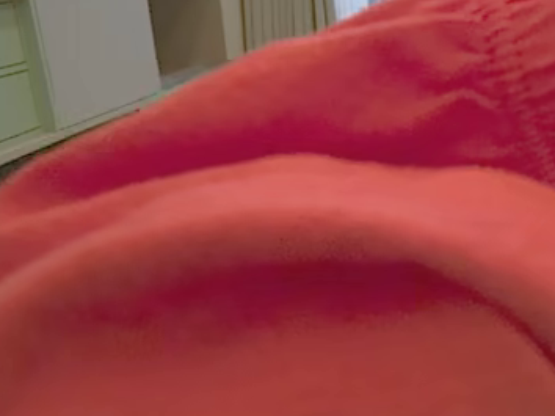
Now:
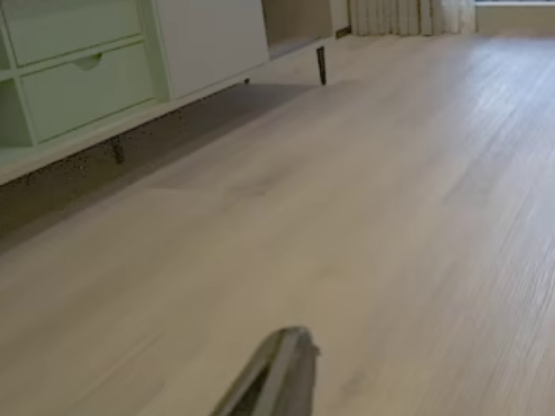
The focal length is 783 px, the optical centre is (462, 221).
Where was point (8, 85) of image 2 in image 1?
out of view
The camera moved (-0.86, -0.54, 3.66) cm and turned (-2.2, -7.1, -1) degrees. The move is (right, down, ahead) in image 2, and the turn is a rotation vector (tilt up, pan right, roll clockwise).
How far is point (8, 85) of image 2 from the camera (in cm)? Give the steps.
Match in image 1: out of view, so can't triangulate
Depth by eye ≈ 146.6 cm
